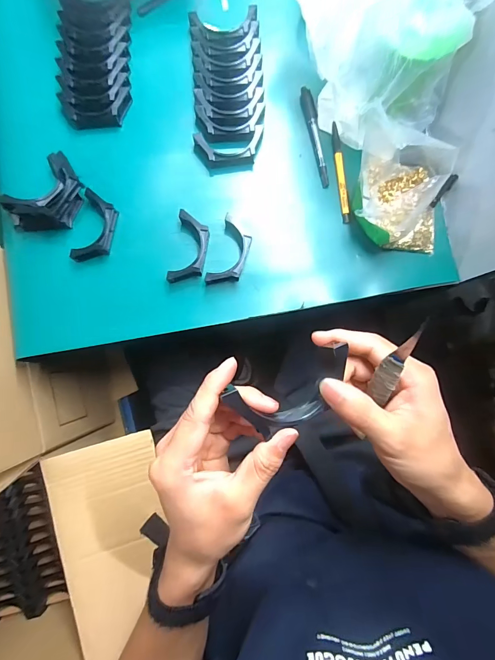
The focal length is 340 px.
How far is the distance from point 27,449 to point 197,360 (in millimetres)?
540

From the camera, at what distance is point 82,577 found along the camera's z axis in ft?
1.567

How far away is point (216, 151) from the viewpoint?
0.448 m

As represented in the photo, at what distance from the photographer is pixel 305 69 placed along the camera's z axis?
18.42 inches

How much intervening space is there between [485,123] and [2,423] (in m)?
0.672

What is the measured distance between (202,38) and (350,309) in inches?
28.07

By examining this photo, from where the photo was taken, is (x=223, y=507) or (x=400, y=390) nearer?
(x=223, y=507)

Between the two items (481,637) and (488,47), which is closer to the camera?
(481,637)

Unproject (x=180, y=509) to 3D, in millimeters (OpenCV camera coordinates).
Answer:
(-42, 113, 215)

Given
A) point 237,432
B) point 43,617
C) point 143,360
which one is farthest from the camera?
point 143,360

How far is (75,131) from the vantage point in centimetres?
46.4

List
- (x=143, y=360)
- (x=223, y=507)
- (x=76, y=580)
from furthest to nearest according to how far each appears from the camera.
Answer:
(x=143, y=360)
(x=76, y=580)
(x=223, y=507)

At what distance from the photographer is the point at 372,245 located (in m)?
0.451

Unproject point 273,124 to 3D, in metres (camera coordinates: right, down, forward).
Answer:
(0.037, -0.285, 0.476)

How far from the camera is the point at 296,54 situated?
472 millimetres

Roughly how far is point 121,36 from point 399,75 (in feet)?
1.230

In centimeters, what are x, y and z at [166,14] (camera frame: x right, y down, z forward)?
(-11.1, -43.8, 48.1)

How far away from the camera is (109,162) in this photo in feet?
1.529

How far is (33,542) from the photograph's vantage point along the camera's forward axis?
0.672m

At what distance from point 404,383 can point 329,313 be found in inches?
30.75

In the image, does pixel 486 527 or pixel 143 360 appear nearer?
pixel 486 527

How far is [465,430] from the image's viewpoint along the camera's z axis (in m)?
0.969

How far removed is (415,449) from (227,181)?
0.401 m
